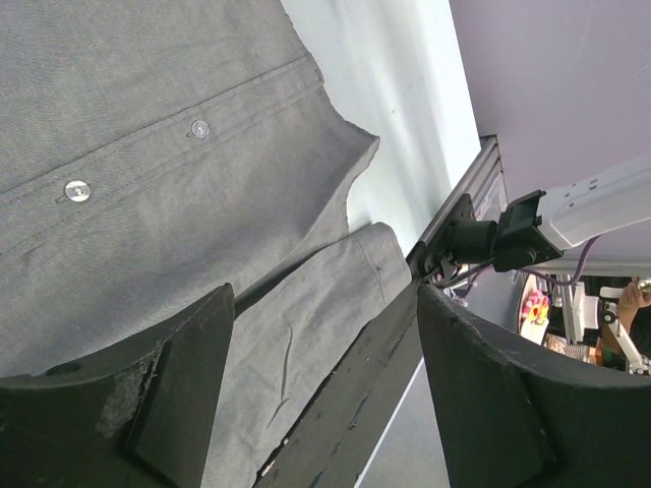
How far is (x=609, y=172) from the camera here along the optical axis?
1.357 feet

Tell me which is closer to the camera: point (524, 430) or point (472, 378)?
point (524, 430)

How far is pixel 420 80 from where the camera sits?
0.520 meters

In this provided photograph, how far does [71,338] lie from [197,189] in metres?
0.116

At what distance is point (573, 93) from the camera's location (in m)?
0.650

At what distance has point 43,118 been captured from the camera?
20.4cm

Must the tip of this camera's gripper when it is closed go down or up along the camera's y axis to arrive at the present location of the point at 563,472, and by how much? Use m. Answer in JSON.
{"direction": "down", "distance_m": 0.018}

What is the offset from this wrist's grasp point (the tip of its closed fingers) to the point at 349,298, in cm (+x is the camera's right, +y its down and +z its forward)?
(2.1, 3.0, 22.2)

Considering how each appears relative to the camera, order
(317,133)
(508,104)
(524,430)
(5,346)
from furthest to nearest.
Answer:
(508,104) > (317,133) > (5,346) > (524,430)

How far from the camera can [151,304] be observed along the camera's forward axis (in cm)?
22.4

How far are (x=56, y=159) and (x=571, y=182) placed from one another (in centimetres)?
80.1

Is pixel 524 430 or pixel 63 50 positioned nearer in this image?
pixel 524 430

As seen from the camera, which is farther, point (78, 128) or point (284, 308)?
point (284, 308)

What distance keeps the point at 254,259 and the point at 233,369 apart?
8.3 centimetres

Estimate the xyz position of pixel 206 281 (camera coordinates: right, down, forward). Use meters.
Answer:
(-0.073, 0.020, 0.239)

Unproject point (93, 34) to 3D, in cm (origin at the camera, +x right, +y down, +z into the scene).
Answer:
(-13.2, -12.0, 22.1)

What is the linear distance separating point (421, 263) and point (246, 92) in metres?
0.298

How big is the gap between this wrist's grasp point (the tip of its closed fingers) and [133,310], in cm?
12.6

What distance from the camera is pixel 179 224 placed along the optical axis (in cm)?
25.3

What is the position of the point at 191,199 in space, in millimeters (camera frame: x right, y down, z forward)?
(-90, -31, 261)

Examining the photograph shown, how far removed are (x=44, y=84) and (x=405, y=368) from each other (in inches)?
16.54

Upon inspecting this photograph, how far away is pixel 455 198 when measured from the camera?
58.1 centimetres

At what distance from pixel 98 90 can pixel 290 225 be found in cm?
14.2

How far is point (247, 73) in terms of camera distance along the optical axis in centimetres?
29.9

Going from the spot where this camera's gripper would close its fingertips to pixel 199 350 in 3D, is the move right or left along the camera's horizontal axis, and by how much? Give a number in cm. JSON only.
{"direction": "left", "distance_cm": 3.4}

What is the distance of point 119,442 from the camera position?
6.9 cm

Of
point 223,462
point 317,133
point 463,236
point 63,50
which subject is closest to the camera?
point 63,50
